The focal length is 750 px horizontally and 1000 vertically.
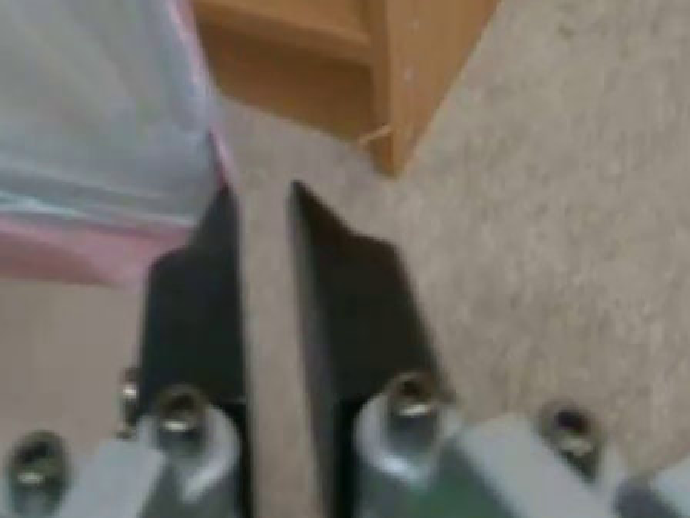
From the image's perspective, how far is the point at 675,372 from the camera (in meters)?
0.401

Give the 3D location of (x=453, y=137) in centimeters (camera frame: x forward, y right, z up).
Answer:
(50.6, 6.9, 6.1)

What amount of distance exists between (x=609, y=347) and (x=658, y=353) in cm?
2.2

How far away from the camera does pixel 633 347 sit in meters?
0.409

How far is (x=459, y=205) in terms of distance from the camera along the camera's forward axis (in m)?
0.473

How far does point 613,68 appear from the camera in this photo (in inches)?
20.93

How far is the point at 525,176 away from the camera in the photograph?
482 millimetres

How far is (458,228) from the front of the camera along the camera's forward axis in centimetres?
46.1

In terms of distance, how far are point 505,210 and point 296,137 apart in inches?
5.70

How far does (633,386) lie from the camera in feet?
1.302

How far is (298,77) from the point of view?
53.8cm

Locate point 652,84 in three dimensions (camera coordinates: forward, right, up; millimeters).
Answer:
(520, 196, 87)

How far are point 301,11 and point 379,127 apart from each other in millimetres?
77

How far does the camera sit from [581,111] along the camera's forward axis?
51.0cm

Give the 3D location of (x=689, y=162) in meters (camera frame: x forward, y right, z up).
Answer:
(0.478, 0.199, 0.044)
